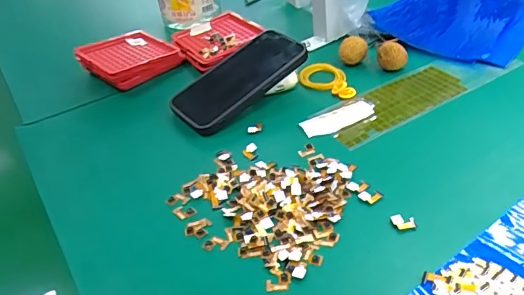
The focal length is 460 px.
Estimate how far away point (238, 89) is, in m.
0.506
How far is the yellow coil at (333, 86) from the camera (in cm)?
55.3
